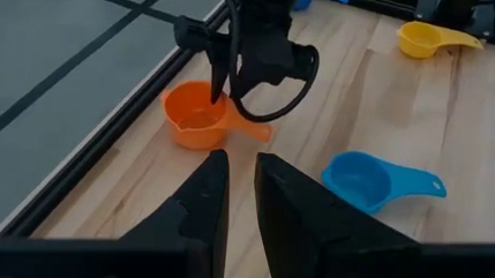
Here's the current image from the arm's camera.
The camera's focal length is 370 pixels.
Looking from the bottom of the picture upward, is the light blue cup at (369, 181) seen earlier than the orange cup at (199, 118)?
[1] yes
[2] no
[1]
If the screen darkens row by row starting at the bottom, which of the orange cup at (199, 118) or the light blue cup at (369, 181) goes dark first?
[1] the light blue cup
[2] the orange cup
[1]
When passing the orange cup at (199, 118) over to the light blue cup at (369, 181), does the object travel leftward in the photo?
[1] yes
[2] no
[2]
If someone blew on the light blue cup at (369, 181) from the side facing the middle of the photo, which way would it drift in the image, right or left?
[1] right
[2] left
[1]
